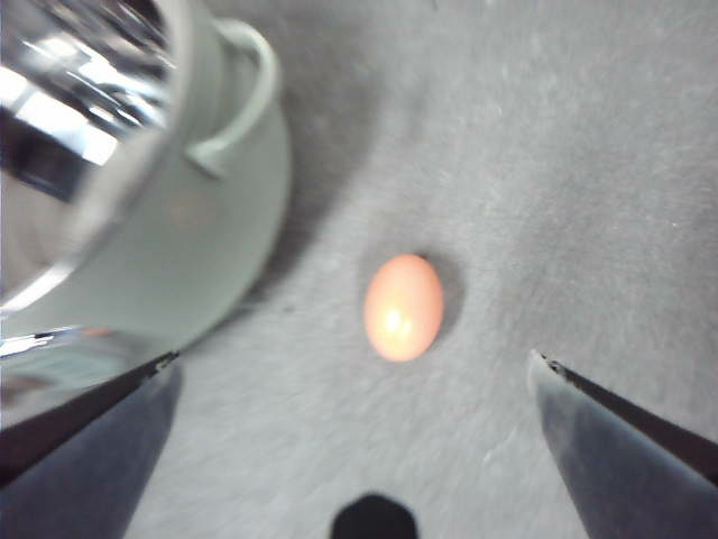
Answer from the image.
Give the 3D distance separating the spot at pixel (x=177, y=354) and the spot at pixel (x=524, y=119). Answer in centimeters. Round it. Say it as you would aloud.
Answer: Twenty-six centimetres
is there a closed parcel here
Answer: No
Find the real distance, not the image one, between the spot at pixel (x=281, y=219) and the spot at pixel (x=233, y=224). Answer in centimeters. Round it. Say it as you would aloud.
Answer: Five centimetres
